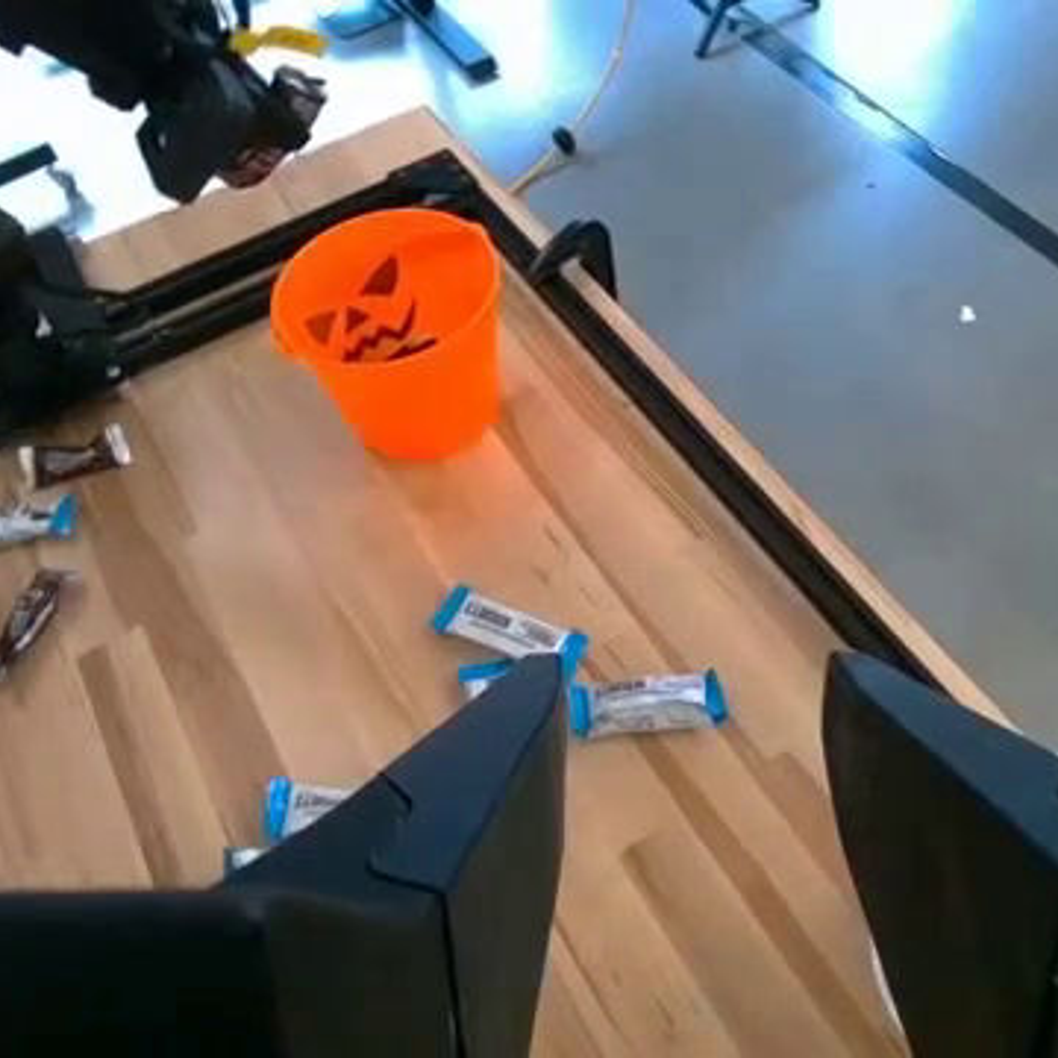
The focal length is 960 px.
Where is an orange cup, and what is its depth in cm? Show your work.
Position in the image: (386, 292)
Endpoints: (384, 213), (384, 454)
Size in pixels = 454 - 213 = 241 px
True size: about 16.7 cm
Distance = focal length * true size / size in pixels = 960 * 16.7 / 241 = 66.5 cm
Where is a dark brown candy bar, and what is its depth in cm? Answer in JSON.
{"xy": [33, 606], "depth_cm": 61.2}
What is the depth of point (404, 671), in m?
0.585
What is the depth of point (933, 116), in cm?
229.1
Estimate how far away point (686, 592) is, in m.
0.606
